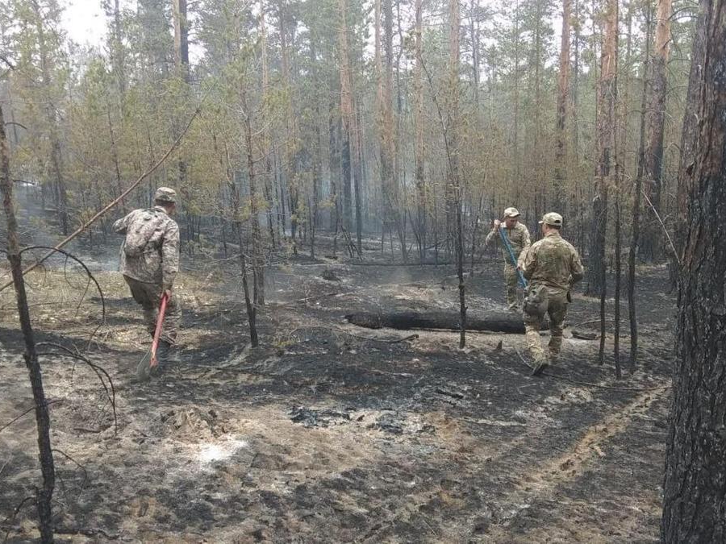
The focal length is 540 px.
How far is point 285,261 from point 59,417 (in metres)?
11.7

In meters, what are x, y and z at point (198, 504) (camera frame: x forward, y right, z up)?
(3.43, -1.04, -1.47)

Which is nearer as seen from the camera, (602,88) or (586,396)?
(586,396)

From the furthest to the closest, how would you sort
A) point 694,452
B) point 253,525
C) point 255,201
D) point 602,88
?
point 602,88 > point 255,201 > point 253,525 > point 694,452

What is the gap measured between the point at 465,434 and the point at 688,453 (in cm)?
260

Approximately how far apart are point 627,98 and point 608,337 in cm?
372

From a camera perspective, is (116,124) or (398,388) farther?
(116,124)

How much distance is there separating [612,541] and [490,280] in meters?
11.9

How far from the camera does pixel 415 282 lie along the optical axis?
14206mm

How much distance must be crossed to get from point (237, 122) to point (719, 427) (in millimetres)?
7865

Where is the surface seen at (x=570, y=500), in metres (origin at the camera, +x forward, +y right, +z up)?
(3.76, 1.49, -1.64)

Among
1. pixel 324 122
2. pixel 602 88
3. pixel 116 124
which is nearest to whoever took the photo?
pixel 602 88

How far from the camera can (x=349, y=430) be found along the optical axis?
189 inches

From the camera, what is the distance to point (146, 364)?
5.80 meters

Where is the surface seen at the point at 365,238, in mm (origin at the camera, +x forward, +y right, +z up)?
(26320, 122, 1631)

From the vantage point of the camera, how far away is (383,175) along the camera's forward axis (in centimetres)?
1992

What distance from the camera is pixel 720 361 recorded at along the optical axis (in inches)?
89.4

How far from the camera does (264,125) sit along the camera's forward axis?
857 centimetres

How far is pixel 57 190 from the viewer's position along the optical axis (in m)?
24.2

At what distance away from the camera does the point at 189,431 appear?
14.6ft

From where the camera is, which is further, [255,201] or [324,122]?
[324,122]

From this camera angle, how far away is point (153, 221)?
20.2ft

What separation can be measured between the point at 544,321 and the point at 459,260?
1.96 metres
